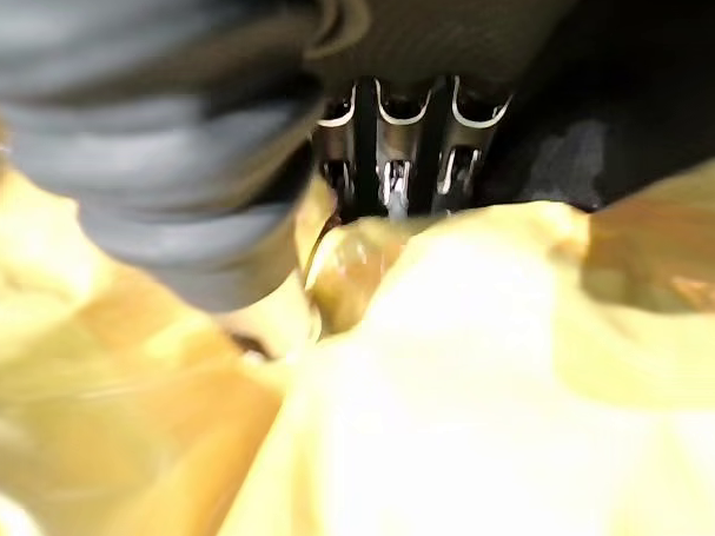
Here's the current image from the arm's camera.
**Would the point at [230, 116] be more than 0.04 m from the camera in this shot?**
yep

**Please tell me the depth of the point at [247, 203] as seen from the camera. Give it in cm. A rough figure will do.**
7

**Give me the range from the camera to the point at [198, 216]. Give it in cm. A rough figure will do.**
7

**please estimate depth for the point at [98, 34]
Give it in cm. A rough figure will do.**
4

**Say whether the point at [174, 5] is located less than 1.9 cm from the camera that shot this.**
nope

